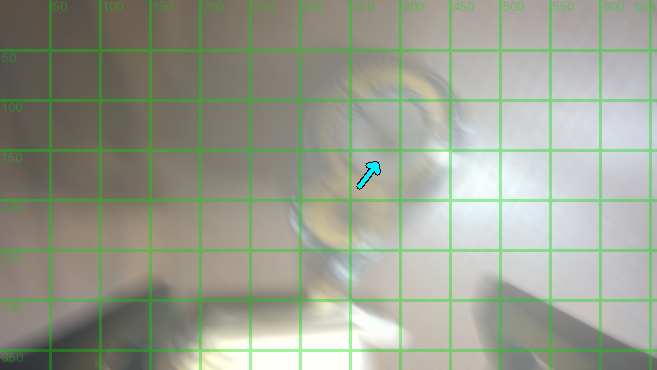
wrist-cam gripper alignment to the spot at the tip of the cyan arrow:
Right by 0.02 m, up by 0.03 m.
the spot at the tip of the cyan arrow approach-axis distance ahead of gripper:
0.03 m.
